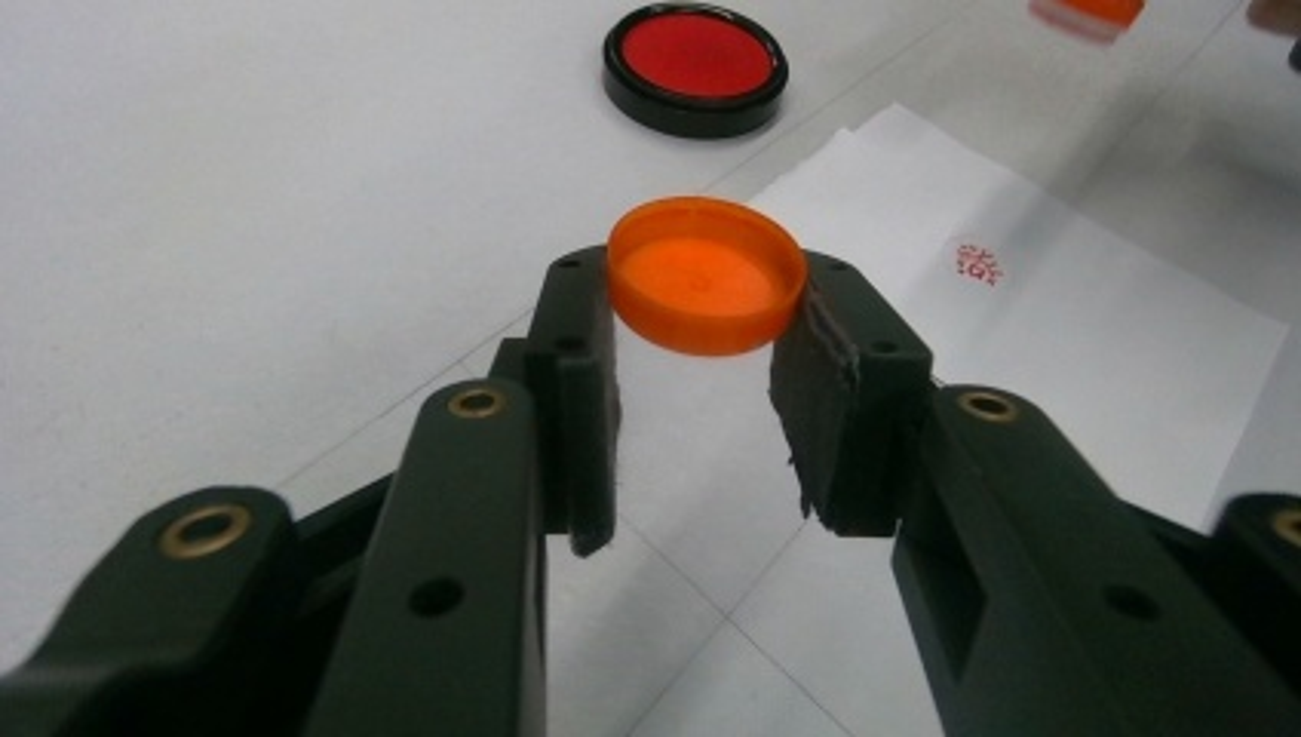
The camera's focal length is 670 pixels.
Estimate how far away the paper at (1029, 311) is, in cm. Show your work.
Actual size ≈ 15.4 cm
Edge pixels: (790, 175), (1241, 432)
Apparent size = √((1241 - 790)² + (432 - 175)²) = 519 px
Depth = focal length · actual size / apparent size = 670 · 15.4 / 519 = 19.9 cm
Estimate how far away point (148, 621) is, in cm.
4.6
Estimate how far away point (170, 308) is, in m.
0.175
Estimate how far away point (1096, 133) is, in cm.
26.6
